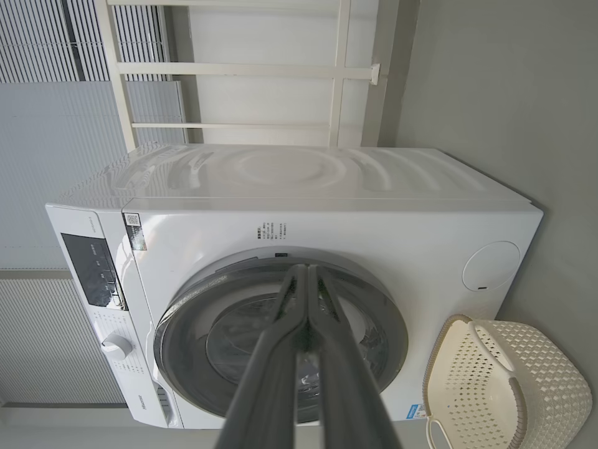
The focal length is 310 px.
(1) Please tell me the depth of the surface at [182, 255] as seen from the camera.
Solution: Roughly 48.1 centimeters.
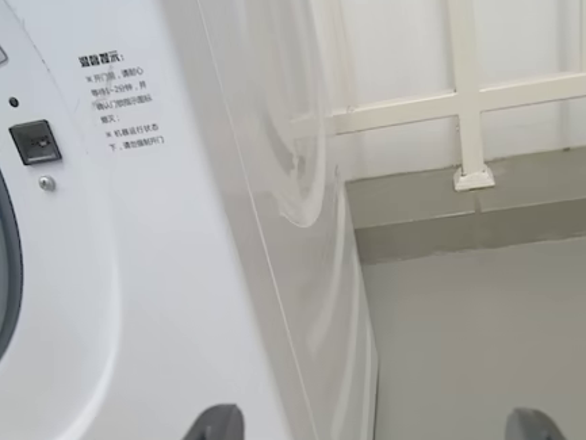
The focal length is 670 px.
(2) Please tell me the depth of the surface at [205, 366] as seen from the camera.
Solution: Roughly 39.2 centimeters.
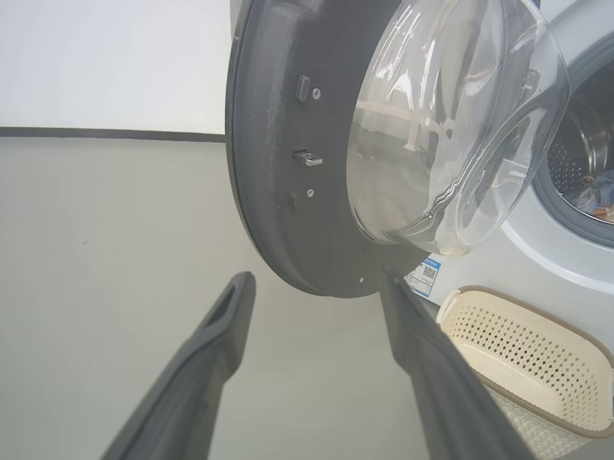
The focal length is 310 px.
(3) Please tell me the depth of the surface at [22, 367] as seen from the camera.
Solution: Roughly 54.8 centimeters.
